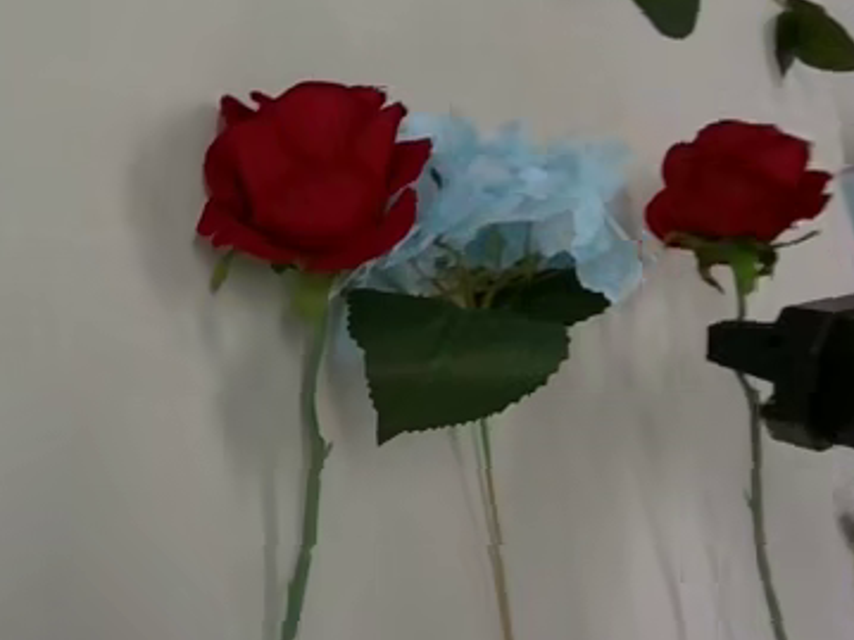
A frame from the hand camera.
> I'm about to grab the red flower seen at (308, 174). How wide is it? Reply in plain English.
Looks like 8.2 cm.
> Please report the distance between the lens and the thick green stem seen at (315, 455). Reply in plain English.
Maybe 38.6 cm.
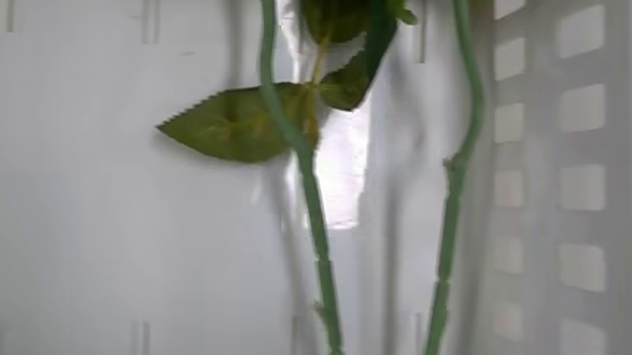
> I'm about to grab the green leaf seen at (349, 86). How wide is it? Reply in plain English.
Looks like 1.8 cm.
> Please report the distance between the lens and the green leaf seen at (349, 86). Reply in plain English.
Maybe 21.1 cm.
